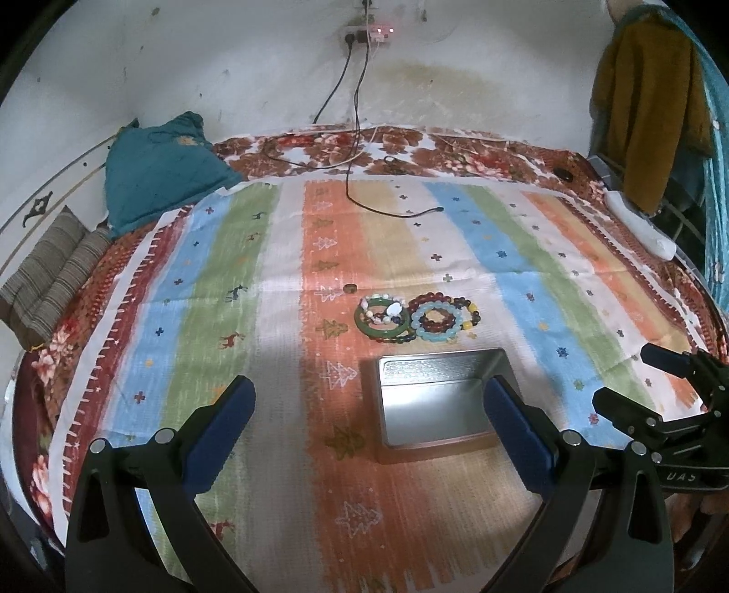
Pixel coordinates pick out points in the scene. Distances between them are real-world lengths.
est. distance the spot at pixel (145, 410) to the spot at pixel (539, 299): 63 centimetres
larger camera distance the spot at pixel (553, 172) or the spot at pixel (150, 350): the spot at pixel (553, 172)
the spot at pixel (539, 299) z distance from camera: 43 centimetres
measured depth of the spot at pixel (302, 411): 28 centimetres
the spot at pixel (431, 313) depth: 40 centimetres
the spot at pixel (145, 410) distance from lens: 25 centimetres
distance the spot at pixel (302, 411) to the spot at pixel (553, 172): 122 centimetres
